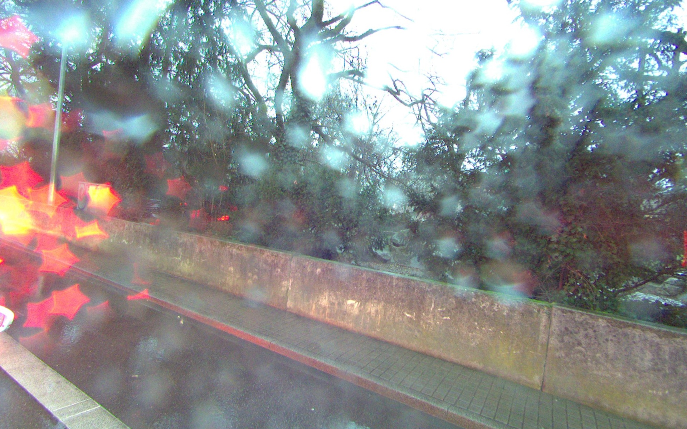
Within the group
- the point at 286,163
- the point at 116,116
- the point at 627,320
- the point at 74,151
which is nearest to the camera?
the point at 627,320

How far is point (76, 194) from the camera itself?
13.0 m

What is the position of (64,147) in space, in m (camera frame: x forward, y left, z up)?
(12.46, 9.89, 2.62)

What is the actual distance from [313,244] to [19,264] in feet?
31.3

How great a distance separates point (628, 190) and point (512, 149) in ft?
4.99

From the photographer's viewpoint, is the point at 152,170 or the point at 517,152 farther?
the point at 152,170

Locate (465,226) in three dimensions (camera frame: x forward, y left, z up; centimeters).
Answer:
(580, -198, -4)

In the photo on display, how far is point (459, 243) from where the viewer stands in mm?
5581

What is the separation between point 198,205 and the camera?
8.48 meters

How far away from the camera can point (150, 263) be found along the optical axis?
6.93 meters

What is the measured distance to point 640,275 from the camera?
4.43 metres

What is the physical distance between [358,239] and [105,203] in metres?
8.41

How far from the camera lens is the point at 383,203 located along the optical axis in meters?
6.23

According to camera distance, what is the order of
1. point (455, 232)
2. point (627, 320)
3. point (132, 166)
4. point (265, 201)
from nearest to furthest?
1. point (627, 320)
2. point (455, 232)
3. point (265, 201)
4. point (132, 166)

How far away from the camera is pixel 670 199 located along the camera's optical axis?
4.87 m

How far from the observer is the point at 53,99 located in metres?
13.4

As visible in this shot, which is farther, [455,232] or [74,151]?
[74,151]

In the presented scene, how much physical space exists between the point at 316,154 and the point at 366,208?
11404 millimetres

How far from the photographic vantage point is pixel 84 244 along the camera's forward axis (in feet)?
27.4

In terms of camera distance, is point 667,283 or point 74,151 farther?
point 74,151

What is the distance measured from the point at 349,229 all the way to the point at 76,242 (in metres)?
6.95

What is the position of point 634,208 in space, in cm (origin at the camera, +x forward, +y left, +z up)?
(455, -372, 19)

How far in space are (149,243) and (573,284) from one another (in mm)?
7350
